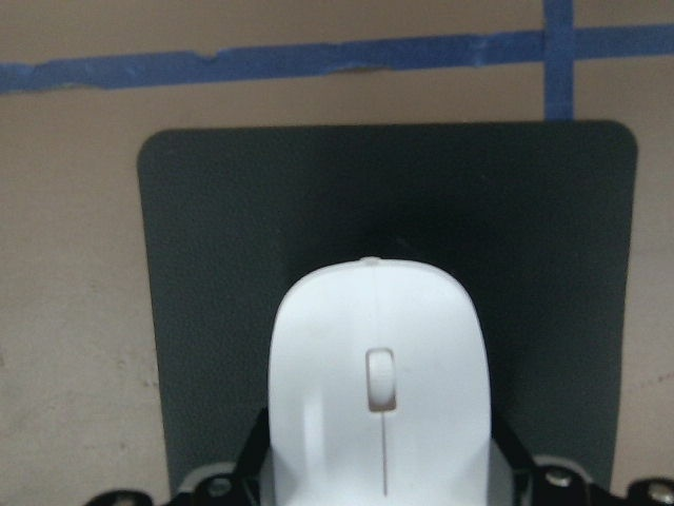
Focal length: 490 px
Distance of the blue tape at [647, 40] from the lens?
About 6 inches
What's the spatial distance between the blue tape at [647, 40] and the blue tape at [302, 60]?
About 4 inches
